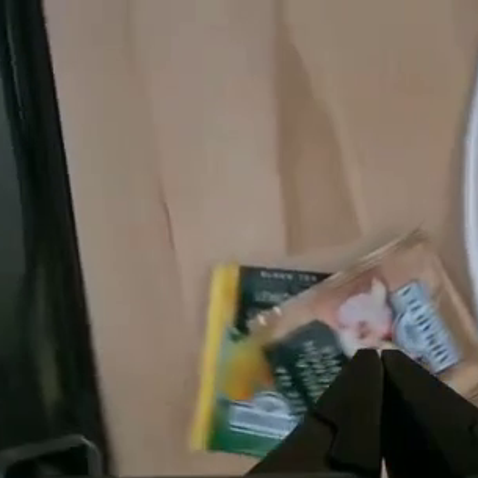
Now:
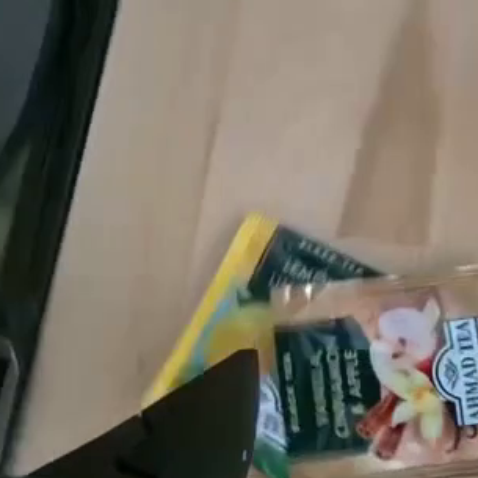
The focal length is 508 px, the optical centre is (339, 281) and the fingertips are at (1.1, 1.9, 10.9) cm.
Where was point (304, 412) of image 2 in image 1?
[309, 406]
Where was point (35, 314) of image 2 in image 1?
[92, 402]
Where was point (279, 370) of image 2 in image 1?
[276, 382]
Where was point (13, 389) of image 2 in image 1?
[98, 462]
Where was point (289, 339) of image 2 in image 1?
[276, 355]
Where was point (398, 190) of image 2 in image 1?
[324, 200]
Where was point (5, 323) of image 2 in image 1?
[74, 419]
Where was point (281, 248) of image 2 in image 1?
[248, 284]
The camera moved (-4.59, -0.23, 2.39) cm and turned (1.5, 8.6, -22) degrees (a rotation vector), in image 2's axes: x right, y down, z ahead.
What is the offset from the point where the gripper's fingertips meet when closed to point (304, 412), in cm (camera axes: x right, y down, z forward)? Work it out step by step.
In image 1: (309, 406)
Lens distortion: small
Without the rotation = (309, 406) rotated by (-1.5, -8.6, 22) degrees = (183, 388)
Shift in x = 183 - 304 = -121 px
Pixels from centre = 183 - 339 = -156 px
Depth = (focal length * move right - pixels from centre * move ahead) / shift = (508 * (-4.59) - (-156) * 2.39) / (-121) = (-2331.72 - (-372.84)) / (-121) = -1958.88 / (-121) = 16.2 cm
Right of the camera = (x - centre x) * depth / focal length = (304 - 339) * 16.2 / 508 = -1.1 cm
Down from the camera = (y - centre y) * depth / focal length = (412 - 281) * 16.2 / 508 = 4.2 cm
From the fingertips = (right, down, depth) - fingertips = (-1.1, 4.2, 16.2) - (1.1, 1.9, 10.9) = (-2.2, 2.3, 5.3) cm
Between the fingers? no
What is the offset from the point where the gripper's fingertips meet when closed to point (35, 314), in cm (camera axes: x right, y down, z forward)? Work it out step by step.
In image 1: (92, 402)
Lens distortion: small
Without the rotation = (92, 402) rotated by (-1.5, -8.6, 22) degrees = (-44, 301)
Shift in x = -44 - 35 = -79 px
Pixels from centre = -44 - 339 = -383 px
Depth = (focal length * move right - pixels from centre * move ahead) / shift = (508 * (-4.59) - (-383) * 2.39) / (-79) = (-2331.72 - (-915.37)) / (-79) = -1416.35 / (-79) = 17.9 cm
Right of the camera = (x - centre x) * depth / focal length = (35 - 339) * 17.9 / 508 = -10.7 cm
Down from the camera = (y - centre y) * depth / focal length = (314 - 281) * 17.9 / 508 = 1.2 cm
From the fingertips = (right, down, depth) - fingertips = (-10.7, 1.2, 17.9) - (1.1, 1.9, 10.9) = (-11.8, -0.7, 7.0) cm
Between the fingers? no
